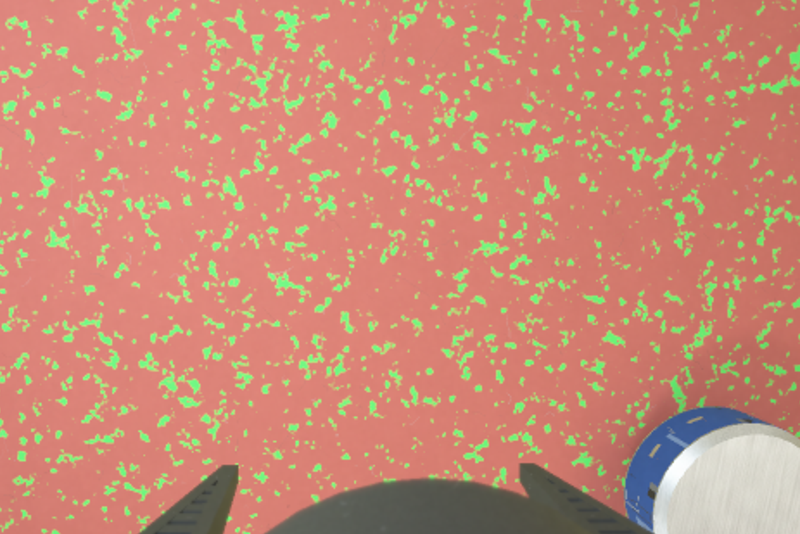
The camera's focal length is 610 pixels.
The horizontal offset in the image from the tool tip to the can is 170 millimeters to the right.
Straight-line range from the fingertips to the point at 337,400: 136 millimeters.
